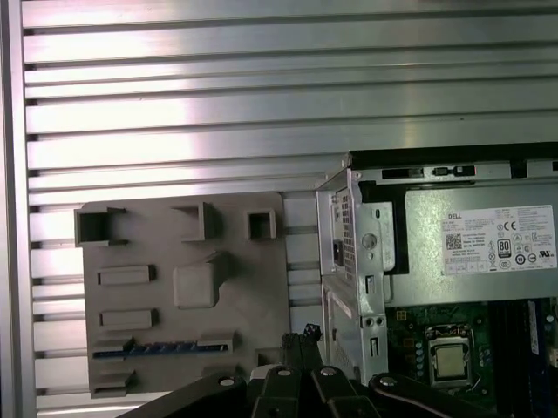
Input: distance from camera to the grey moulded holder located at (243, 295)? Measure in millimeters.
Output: approximately 372 millimeters
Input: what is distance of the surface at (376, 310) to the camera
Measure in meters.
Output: approximately 0.211 meters
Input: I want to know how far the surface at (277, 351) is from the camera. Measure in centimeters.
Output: approximately 36.8 centimeters
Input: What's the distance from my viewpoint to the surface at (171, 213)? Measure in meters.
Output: approximately 0.372 meters
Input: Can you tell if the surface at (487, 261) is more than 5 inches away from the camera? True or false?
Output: true
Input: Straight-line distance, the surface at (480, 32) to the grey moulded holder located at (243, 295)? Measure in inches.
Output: approximately 15.9 inches
